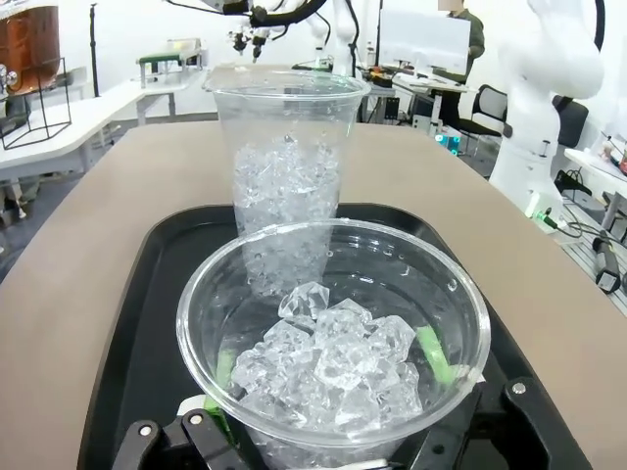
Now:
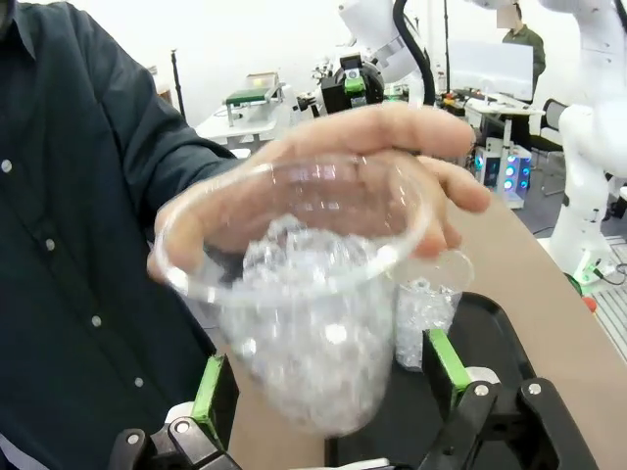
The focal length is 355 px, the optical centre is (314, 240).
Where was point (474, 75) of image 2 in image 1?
[405, 47]
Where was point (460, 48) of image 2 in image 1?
[394, 18]
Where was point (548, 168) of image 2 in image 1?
[477, 155]
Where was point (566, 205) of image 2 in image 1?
[508, 136]
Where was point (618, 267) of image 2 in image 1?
[572, 224]
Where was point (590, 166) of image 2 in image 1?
[537, 92]
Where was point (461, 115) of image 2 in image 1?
[388, 87]
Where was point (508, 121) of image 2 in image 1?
[438, 97]
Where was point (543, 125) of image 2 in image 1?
[475, 110]
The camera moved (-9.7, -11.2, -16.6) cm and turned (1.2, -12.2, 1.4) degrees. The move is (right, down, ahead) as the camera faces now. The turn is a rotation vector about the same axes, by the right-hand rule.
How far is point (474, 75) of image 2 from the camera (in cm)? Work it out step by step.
In image 1: (405, 47)
Lens distortion: too large to triangulate
Depth by eye ≈ 202.2 cm
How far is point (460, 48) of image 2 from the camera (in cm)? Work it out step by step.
In image 1: (394, 18)
Lens distortion: too large to triangulate
Depth by eye ≈ 196.6 cm
